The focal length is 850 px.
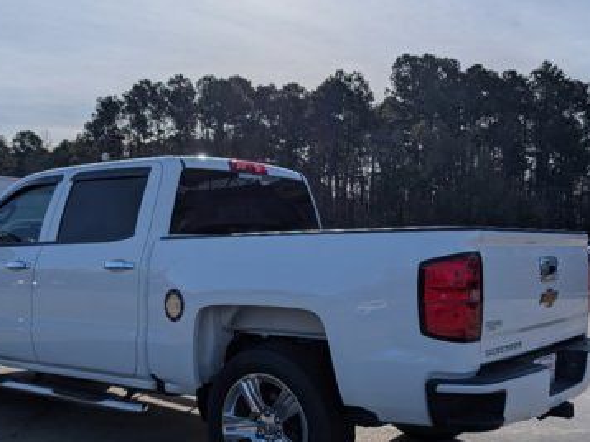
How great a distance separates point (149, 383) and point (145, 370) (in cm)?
10

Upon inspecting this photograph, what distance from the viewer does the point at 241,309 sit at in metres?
5.02

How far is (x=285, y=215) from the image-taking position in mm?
6471

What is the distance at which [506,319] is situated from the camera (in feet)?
14.5

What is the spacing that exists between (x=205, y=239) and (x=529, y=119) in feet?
254

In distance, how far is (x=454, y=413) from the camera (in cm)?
404

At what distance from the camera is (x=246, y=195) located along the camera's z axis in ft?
20.2

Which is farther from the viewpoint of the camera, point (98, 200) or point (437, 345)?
point (98, 200)

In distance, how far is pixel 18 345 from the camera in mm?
6062

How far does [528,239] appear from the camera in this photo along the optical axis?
4638 millimetres

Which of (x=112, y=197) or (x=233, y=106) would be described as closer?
(x=112, y=197)

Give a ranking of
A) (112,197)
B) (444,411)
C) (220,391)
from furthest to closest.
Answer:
(112,197) > (220,391) > (444,411)

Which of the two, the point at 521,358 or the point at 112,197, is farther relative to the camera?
the point at 112,197

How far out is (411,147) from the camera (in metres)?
73.2

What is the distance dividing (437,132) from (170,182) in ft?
224

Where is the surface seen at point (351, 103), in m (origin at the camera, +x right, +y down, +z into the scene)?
(5.10, -10.65, 77.51)

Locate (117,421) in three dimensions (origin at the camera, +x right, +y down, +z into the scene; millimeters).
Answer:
(-1371, 1550, 6488)

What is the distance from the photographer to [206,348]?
507 cm

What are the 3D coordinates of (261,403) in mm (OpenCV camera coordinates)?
(-191, 1024, 4767)

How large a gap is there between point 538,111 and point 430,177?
1689 centimetres

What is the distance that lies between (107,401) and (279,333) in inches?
50.0

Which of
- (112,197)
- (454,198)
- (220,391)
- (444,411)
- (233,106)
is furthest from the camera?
(233,106)

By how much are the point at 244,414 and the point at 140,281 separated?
1.10m
